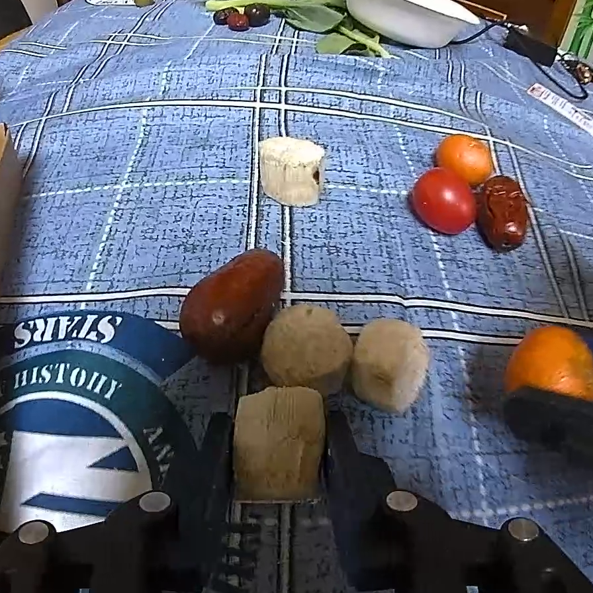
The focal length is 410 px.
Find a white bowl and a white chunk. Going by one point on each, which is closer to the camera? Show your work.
White bowl: pixel (404, 11), depth: about 27.4 cm
White chunk: pixel (290, 164), depth: about 17.3 cm
Comparison: 17.3 < 27.4
Answer: white chunk
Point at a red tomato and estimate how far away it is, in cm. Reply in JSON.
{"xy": [441, 200], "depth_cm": 17.3}
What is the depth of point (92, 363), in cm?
14.1
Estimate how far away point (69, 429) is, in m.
0.128
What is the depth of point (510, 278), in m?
0.176
